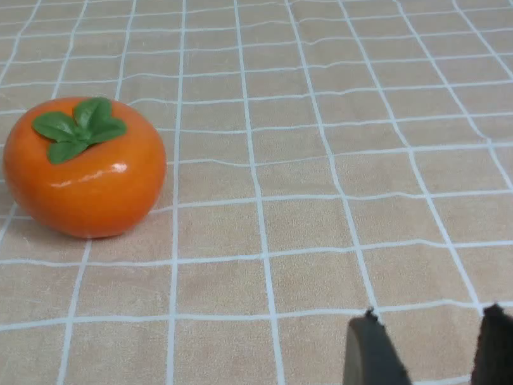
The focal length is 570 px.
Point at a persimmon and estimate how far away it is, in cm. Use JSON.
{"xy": [84, 165], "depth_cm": 28.0}
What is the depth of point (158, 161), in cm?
30.1
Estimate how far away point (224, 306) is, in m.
0.28
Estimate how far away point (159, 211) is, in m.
0.33
